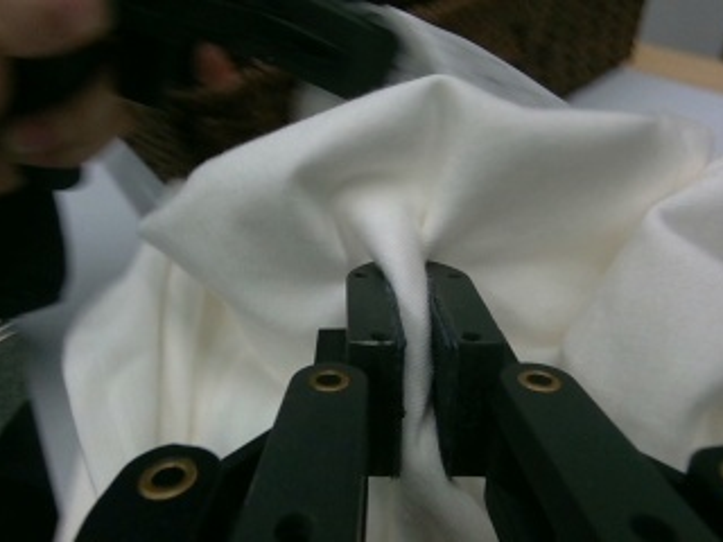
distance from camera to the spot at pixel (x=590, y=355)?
15.4 centimeters.

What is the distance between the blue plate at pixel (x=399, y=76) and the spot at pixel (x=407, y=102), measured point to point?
I can't answer that: there isn't a blue plate in the photo.

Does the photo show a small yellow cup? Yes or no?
no

